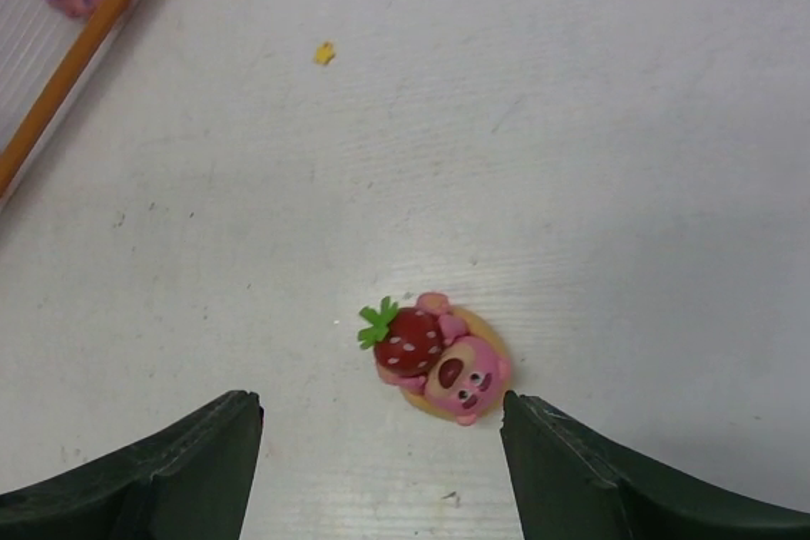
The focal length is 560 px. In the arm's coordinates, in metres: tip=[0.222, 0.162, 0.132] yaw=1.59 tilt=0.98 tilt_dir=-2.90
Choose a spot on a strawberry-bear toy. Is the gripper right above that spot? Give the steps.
Strawberry-bear toy: pixel (435, 359)
Spot straight below the gripper: (445, 367)
Error right in the picture ≈ -0.004 m
Error up in the picture ≈ 0.003 m
Picture right, in the arm's axes = (cos(yaw), sin(yaw)) = (cos(1.59), sin(1.59)) = (-0.019, 1.000)
Picture up, in the arm's axes = (-sin(yaw), cos(yaw)) = (-1.000, -0.019)
Move = error right × picture right + error up × picture up = -0.004 × (-0.019, 1.000) + 0.003 × (-1.000, -0.019) = (-0.003, -0.004) m
Target = tip + move = (0.222, 0.162) + (-0.003, -0.004) = (0.219, 0.158) m
Length of the move = √((-0.003)² + (-0.004)²) = 0.005 m
Lined up (within 0.02 m)? 0.005 < 0.02, so yes
